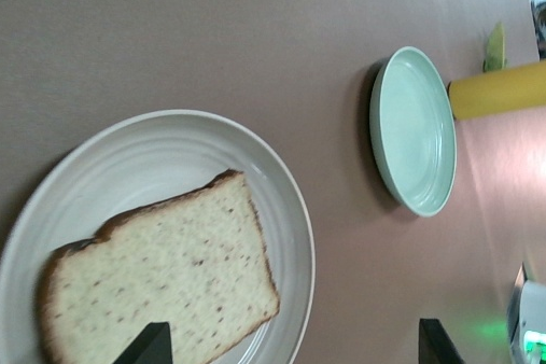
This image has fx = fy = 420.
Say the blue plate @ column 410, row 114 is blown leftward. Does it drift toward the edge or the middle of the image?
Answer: the middle
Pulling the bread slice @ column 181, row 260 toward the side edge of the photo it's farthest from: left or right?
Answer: right
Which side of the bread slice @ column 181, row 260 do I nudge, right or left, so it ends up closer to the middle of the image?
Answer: left
